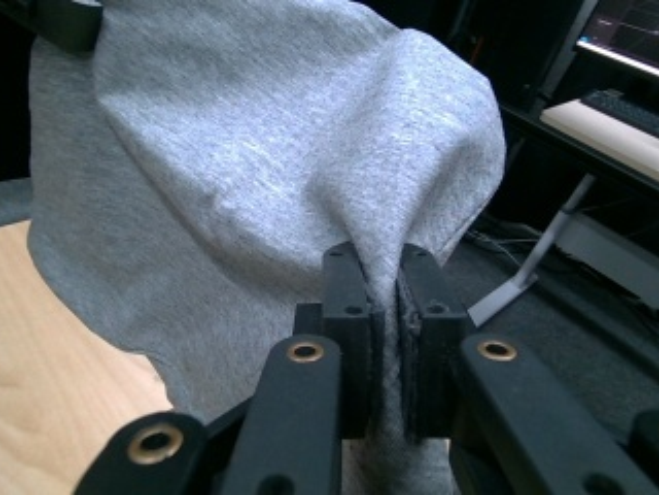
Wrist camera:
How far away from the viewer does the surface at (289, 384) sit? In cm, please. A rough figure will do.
About 6cm.
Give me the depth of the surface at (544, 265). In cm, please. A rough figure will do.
About 192cm.
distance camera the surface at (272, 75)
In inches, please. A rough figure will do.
About 7in.
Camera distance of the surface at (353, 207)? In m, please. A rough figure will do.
About 0.11m.
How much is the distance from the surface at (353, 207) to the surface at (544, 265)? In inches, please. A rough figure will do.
About 80in.
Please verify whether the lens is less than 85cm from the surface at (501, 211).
No.
